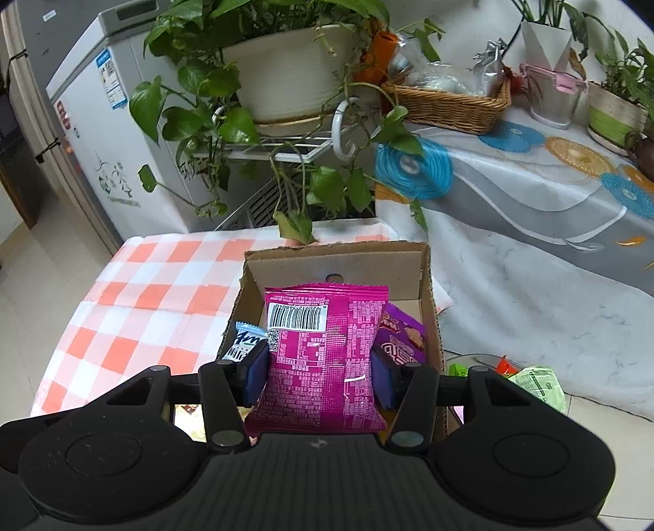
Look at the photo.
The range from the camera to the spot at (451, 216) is 14.9 inches.
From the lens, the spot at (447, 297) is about 18.9 inches away.
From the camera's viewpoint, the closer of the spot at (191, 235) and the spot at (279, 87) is the spot at (279, 87).
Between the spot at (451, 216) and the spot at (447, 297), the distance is 6.3 inches.
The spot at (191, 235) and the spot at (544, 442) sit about 22.8 inches from each other.
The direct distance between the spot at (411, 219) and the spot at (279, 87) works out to 10.3 inches.
